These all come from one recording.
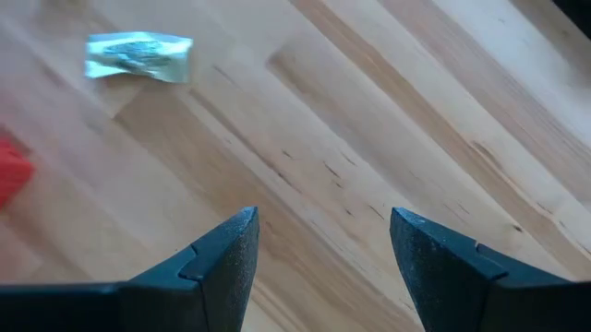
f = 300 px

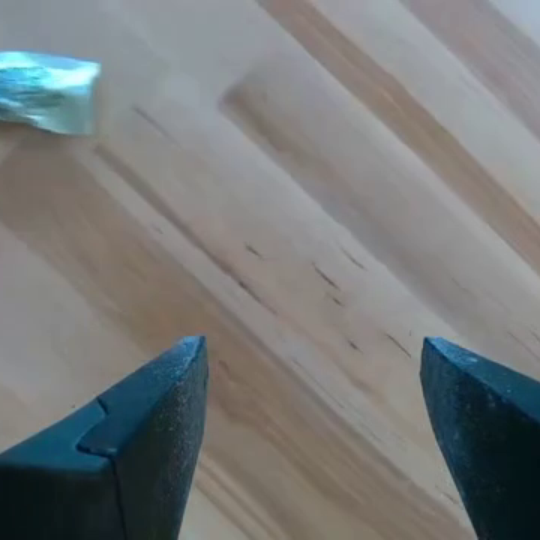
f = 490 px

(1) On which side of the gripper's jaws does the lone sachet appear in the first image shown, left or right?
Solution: Left
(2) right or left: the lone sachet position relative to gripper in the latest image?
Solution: Left
